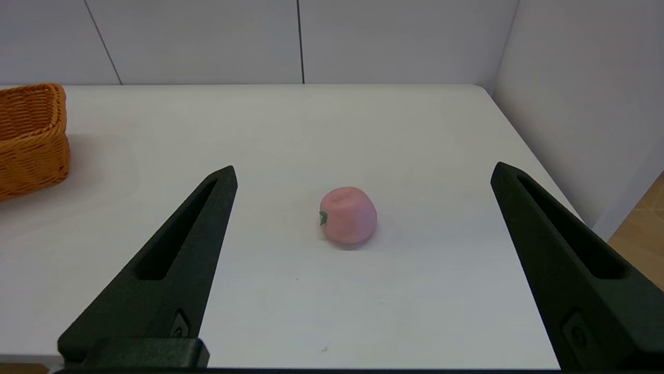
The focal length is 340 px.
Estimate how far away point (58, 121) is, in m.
0.437
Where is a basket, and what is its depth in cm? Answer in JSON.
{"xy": [31, 138], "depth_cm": 40.7}
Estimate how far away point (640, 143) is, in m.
0.346
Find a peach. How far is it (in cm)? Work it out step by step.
Location: (348, 215)
Edges: (347, 186), (350, 247)
Apparent span = sqrt((350 - 347)**2 + (247 - 186)**2) = 61 px
Actual span ~ 6.1 cm
Distance = focal length * actual span / apparent span = 340 * 6.1 / 61 = 34.0 cm
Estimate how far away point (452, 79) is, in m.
0.667
